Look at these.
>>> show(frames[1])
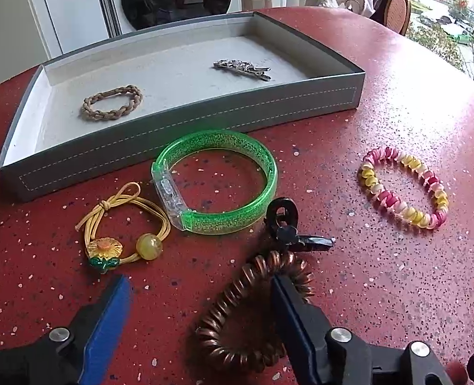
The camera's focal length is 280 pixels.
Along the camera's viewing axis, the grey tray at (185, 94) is 0.24 m out.
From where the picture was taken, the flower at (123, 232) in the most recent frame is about 0.15 m away.
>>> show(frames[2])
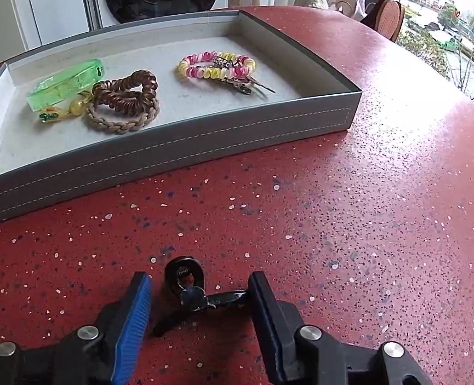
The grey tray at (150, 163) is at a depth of 0.16 m.
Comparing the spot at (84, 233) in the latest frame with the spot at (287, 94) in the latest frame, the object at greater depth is the spot at (287, 94) in the latest frame.
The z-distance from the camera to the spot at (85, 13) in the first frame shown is 0.91 m.
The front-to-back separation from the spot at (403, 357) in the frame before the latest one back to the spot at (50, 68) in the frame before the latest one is 0.20 m.
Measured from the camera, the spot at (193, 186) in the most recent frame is 0.16 m away.
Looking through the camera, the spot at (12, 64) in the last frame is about 0.22 m away.
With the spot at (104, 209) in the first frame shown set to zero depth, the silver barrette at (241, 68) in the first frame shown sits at 0.10 m.
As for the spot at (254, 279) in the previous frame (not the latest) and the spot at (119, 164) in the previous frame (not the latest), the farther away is the spot at (119, 164) in the previous frame (not the latest).
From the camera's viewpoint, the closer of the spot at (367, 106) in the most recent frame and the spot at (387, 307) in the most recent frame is the spot at (387, 307) in the most recent frame.
